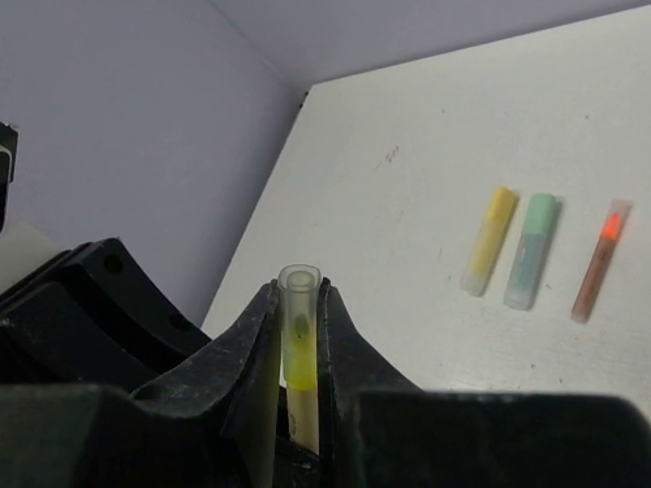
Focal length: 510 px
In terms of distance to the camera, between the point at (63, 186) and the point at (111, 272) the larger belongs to the point at (63, 186).
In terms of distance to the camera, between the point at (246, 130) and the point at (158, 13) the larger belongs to the point at (246, 130).
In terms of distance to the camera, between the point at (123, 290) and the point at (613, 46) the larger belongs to the point at (613, 46).
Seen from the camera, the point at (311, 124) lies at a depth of 856 millimeters.
